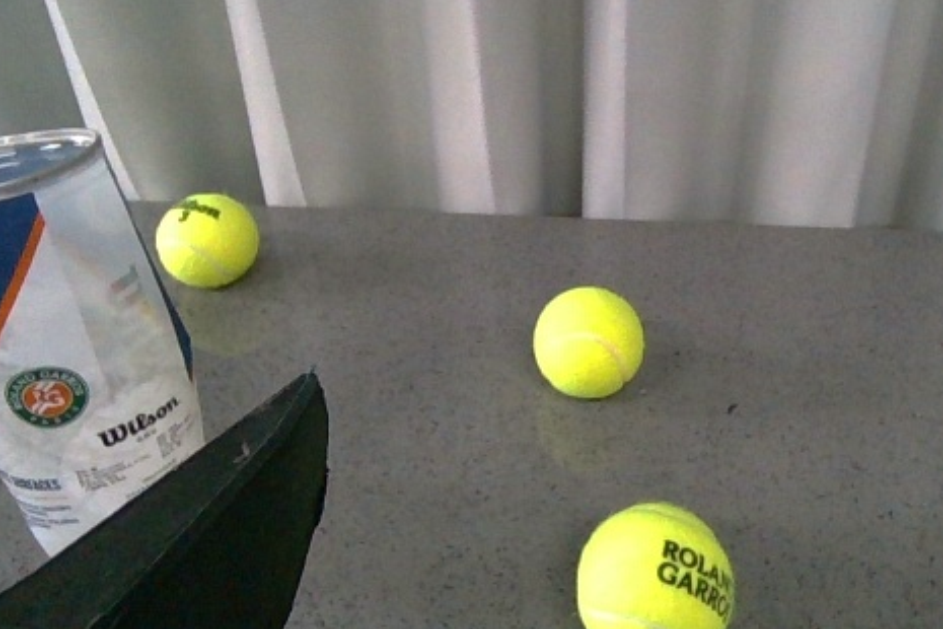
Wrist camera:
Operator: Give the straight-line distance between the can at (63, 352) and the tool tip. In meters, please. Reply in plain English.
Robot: Close to 0.276 m.
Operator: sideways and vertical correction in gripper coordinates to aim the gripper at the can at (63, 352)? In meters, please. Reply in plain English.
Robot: You'd move 0.198 m left and 0.118 m down.
